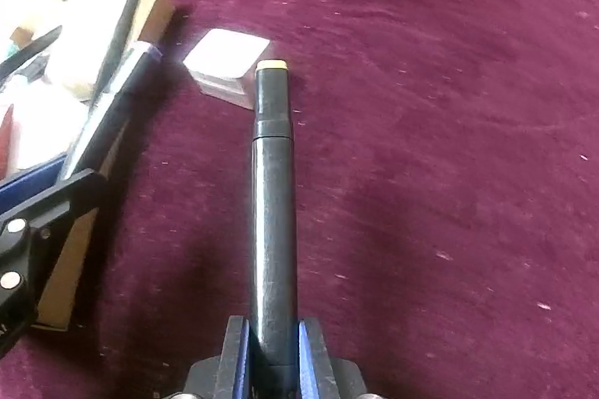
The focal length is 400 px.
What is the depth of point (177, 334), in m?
0.210
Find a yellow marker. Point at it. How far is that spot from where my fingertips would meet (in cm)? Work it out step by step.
Where the fingertips would meet: pixel (271, 333), depth ~ 12.9 cm
Yellow marker: pixel (272, 219), depth ~ 12.1 cm
Forward = object depth - fingertip depth = 12.1 - 12.9 = -0.8 cm
Right of the fingertips ~ 0.0 cm
Down from the fingertips ~ -3.8 cm
Distance = sqrt(forward**2 + right**2 + down**2) = sqrt((-0.8)**2 + 0.0**2 + (-3.8)**2) = 3.9 cm
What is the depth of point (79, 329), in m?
0.228
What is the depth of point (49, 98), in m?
0.264
